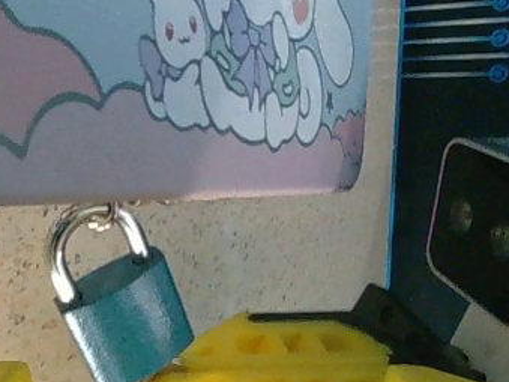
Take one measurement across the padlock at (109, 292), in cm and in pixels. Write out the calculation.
True size ≈ 2.4 cm
Opposite edges: (62, 316), (167, 264)
Size in the image = √((167 − 62)² + (316 − 264)²) = 117 px
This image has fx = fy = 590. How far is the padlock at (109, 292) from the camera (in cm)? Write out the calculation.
Depth = focal length × true size / size in the image = 590 × 2.4 / 117 = 12.1 cm
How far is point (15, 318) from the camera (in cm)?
15.7
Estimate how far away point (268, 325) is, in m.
0.164
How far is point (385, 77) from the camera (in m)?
0.540
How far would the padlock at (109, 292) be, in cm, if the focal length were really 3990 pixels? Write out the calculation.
Depth = focal length × true size / size in the image = 3990 × 2.4 / 117 = 81.8 cm
